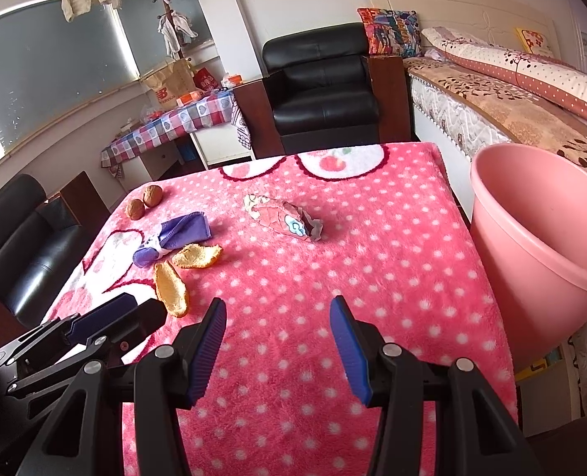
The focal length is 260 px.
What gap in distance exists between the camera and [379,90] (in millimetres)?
1061

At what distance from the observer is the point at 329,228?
23.5 centimetres

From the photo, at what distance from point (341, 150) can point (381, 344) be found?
0.283 m

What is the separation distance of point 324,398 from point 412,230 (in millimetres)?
149

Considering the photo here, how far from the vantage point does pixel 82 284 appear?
0.266 meters

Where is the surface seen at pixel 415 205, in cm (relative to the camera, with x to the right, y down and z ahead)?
(11.6, -3.1, 22.1)

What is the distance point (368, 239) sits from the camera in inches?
8.29

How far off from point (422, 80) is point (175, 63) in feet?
5.516

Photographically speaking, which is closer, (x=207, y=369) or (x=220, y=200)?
(x=207, y=369)

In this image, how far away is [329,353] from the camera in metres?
0.147

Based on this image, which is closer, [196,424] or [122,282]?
[196,424]

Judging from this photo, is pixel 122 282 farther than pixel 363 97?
No

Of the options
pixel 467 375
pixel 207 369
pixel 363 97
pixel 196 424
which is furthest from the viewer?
pixel 363 97

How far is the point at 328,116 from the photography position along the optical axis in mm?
1192

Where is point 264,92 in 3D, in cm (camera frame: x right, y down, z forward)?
(-14.1, -75.8, 117.4)

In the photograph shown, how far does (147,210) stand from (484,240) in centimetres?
45.1

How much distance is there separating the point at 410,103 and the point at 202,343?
1.461 meters

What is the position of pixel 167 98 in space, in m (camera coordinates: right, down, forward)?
(-0.926, -1.048, 1.531)

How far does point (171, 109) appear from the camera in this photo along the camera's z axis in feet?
5.225

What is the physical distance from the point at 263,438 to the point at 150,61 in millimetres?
2718

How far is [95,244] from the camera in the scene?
1.082 ft

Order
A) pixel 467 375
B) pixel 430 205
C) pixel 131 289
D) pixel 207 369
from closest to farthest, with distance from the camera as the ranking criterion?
1. pixel 467 375
2. pixel 207 369
3. pixel 430 205
4. pixel 131 289

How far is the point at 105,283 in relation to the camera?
0.256 meters
